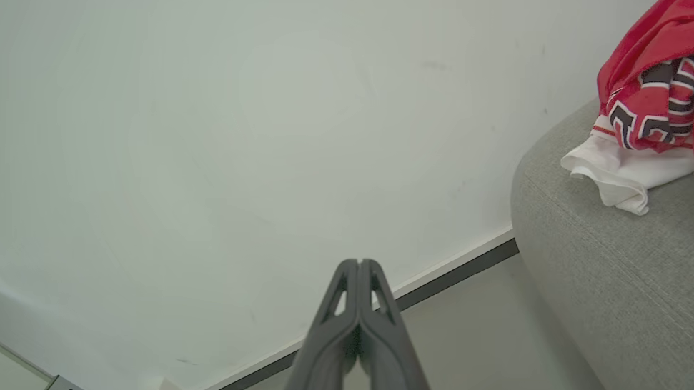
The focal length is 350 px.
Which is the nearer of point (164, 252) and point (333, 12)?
point (333, 12)

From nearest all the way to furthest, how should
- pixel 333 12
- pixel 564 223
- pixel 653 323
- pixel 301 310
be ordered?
pixel 653 323 → pixel 564 223 → pixel 333 12 → pixel 301 310

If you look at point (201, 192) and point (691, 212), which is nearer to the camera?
point (691, 212)

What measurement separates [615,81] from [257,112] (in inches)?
20.44

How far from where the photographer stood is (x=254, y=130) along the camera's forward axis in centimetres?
65.2

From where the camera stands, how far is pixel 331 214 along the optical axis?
0.71 m

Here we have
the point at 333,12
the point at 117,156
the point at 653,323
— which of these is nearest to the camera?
the point at 653,323

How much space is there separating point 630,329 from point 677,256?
0.06m

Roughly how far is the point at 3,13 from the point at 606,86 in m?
0.84

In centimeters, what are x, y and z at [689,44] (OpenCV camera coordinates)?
(20.9, -9.3, 20.9)

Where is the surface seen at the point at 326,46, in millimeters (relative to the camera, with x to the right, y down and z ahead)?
(-34, -233, 595)

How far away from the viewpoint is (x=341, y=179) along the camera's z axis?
68.3 centimetres

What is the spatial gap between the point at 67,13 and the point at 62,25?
0.072ft

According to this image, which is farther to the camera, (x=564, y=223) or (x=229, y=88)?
(x=229, y=88)

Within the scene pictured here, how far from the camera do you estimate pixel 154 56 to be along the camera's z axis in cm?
61.0

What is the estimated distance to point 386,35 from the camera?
1.921 feet

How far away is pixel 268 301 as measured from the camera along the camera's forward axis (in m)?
0.81

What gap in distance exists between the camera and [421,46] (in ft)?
1.93

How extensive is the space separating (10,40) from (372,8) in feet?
1.93

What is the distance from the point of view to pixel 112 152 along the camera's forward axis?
67.5cm

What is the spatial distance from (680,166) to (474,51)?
417 millimetres

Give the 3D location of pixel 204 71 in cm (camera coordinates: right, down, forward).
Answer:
(-23.6, -20.1, 61.7)

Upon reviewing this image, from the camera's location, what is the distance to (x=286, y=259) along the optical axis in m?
0.76
